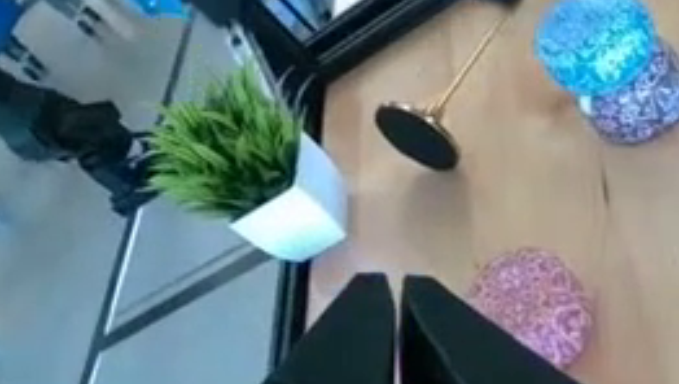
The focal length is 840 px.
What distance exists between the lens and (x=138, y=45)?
4243 mm

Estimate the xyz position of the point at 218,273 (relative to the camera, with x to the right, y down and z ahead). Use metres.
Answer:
(-0.352, 0.236, 2.454)

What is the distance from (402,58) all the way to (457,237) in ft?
0.776

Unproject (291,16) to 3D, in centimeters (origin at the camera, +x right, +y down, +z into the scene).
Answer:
(-4.7, -16.9, 80.7)

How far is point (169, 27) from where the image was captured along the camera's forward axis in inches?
161.05

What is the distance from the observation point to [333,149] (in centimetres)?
71.8

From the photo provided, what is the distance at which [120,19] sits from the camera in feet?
15.481

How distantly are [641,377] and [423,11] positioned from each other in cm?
42.7

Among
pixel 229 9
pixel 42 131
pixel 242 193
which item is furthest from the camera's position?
pixel 42 131

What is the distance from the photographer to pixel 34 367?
2.894 meters

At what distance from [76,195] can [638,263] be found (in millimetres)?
3486

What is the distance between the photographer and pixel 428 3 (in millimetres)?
735

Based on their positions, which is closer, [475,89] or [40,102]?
[475,89]

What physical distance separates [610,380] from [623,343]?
20mm

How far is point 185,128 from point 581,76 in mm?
265

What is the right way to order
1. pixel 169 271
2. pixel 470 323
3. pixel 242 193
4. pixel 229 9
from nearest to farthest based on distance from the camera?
1. pixel 470 323
2. pixel 229 9
3. pixel 242 193
4. pixel 169 271

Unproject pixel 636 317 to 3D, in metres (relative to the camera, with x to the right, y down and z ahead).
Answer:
(0.147, 0.062, 0.422)

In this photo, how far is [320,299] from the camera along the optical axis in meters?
0.604

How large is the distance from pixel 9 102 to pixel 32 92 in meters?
0.029

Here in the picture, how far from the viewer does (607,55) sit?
0.444 meters

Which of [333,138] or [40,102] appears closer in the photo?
[333,138]

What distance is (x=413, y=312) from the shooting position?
98 millimetres

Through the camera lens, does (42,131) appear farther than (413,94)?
Yes
